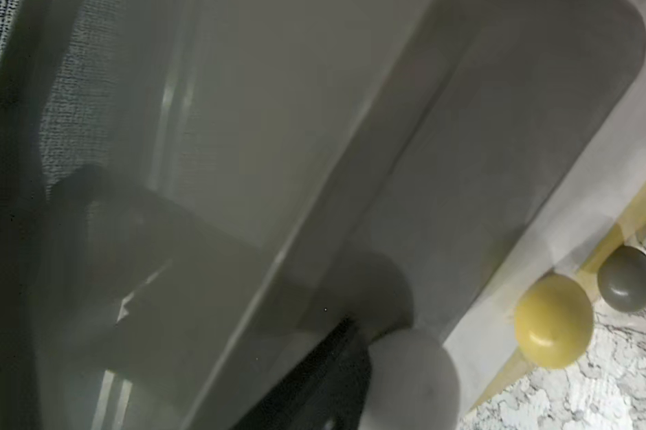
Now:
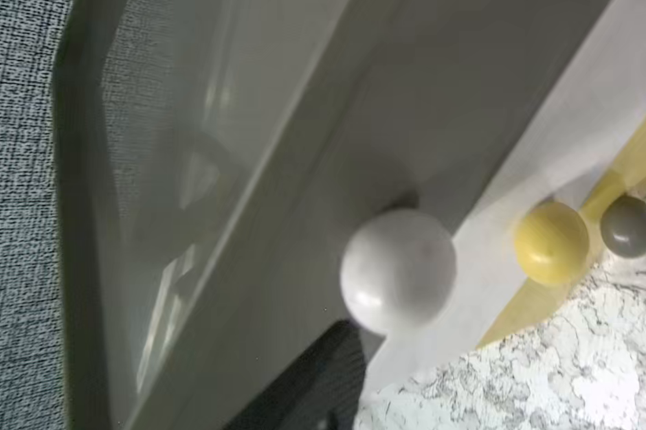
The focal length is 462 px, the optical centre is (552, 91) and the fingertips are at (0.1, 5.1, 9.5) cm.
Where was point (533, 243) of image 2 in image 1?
[535, 327]
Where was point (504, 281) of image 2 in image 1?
[498, 350]
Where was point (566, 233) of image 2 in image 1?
[571, 317]
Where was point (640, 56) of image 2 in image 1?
out of view
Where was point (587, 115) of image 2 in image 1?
[594, 188]
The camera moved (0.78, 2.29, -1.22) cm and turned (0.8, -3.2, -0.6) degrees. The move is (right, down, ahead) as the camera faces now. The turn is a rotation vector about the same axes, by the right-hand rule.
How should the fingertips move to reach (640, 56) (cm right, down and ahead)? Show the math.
Same point in image 1: out of view, so can't triangulate
Depth by eye ≈ 16.1 cm
Right of the camera = (x − centre x) × depth ÷ focal length = (640 − 552) × 16.1 ÷ 462 = 3.1 cm
Down from the camera = (y − centre y) × depth ÷ focal length = (56 − 91) × 16.1 ÷ 462 = -1.2 cm
From the fingertips = (right, down, depth) − fingertips = (3.1, -1.2, 16.1) − (0.1, 5.1, 9.5) = (3.0, -6.3, 6.6) cm
Between the fingers? no
